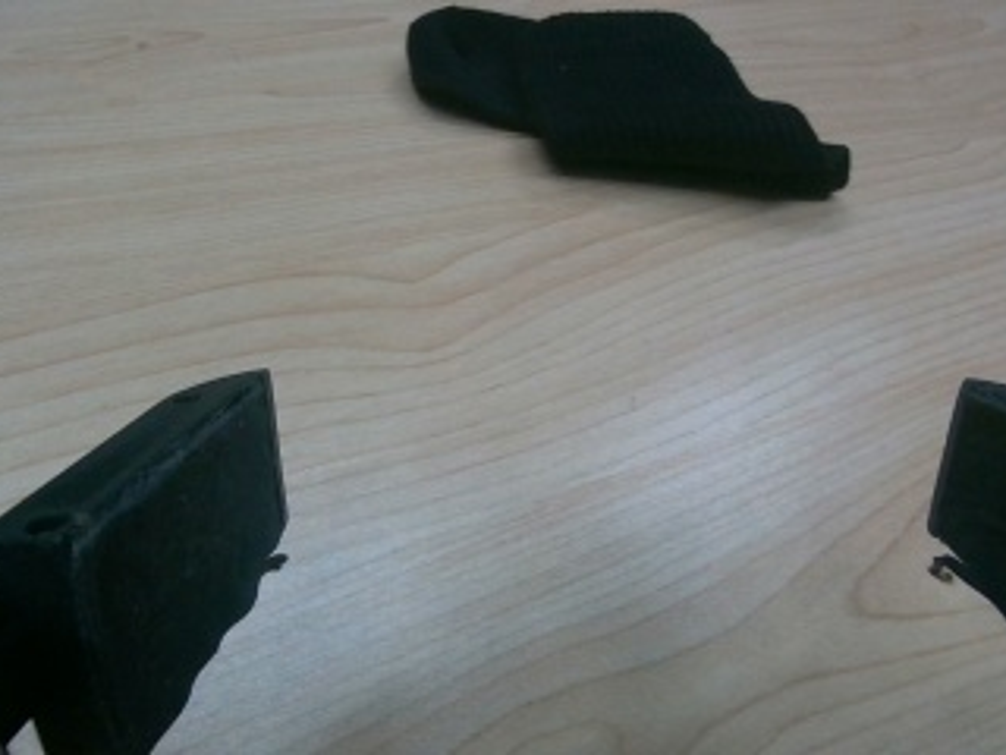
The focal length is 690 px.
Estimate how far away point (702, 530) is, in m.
0.141
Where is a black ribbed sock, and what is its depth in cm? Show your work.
Position in the image: (611, 83)
Edge pixels: (409, 64), (799, 112)
Span in pixels = sqrt((799 - 409)**2 + (112 - 64)**2) = 393 px
Physical span ~ 13.1 cm
Depth = focal length * physical span / span in pixels = 690 * 13.1 / 393 = 23.0 cm
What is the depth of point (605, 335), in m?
0.176
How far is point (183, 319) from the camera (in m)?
0.166
